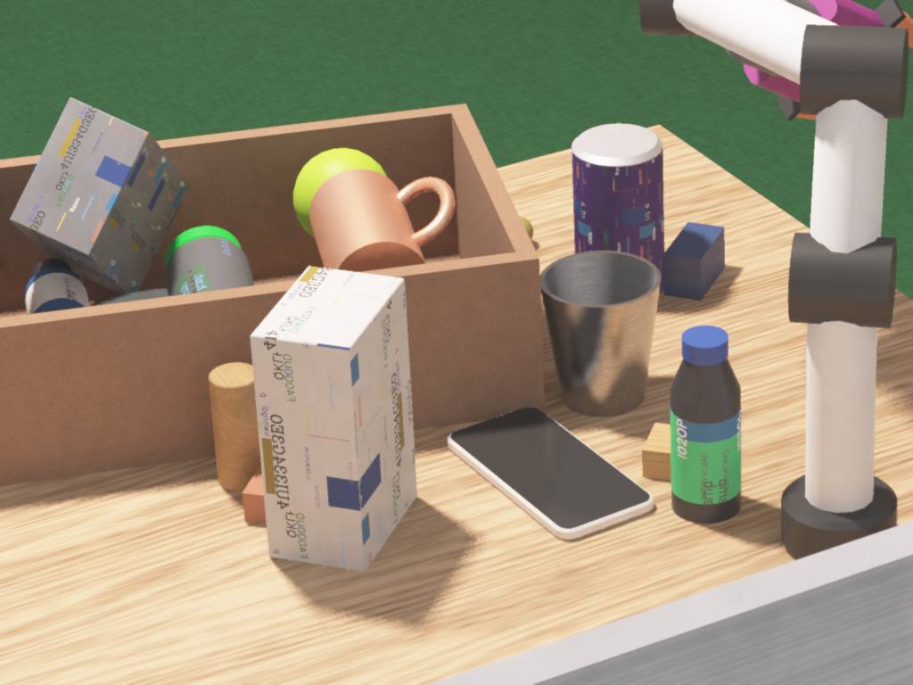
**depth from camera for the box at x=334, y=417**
About 199cm

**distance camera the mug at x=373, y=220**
About 218cm

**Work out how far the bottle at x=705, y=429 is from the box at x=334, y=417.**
About 24cm

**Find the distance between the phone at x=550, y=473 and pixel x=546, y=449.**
About 3cm

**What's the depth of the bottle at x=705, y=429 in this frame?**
About 204cm

